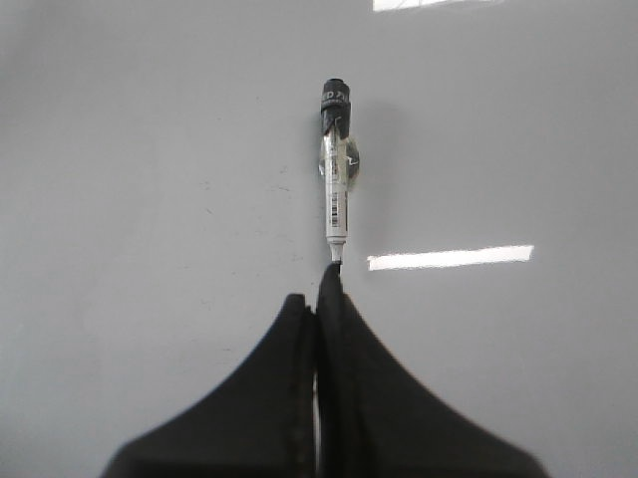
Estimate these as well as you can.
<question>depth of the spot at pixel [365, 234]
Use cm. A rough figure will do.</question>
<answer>35 cm</answer>
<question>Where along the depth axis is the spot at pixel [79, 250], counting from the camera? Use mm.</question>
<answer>356 mm</answer>
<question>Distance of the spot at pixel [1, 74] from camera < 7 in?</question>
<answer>no</answer>
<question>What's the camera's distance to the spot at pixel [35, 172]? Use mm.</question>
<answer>366 mm</answer>
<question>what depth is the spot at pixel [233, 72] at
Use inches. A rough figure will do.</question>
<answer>15 in</answer>
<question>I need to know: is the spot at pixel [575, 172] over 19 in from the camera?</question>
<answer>no</answer>
